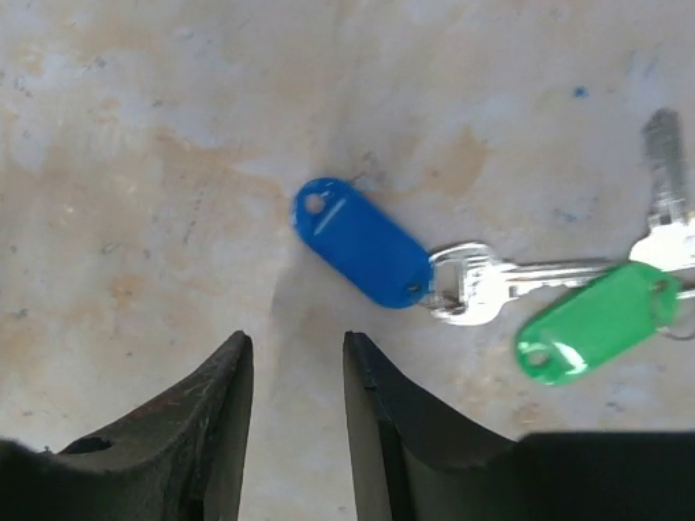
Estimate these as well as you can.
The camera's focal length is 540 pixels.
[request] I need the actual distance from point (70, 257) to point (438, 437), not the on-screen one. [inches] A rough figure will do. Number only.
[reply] 6
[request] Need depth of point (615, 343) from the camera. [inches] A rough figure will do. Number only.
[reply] 6
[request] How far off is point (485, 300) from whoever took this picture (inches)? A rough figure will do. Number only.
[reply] 6
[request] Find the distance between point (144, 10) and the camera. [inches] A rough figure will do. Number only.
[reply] 6
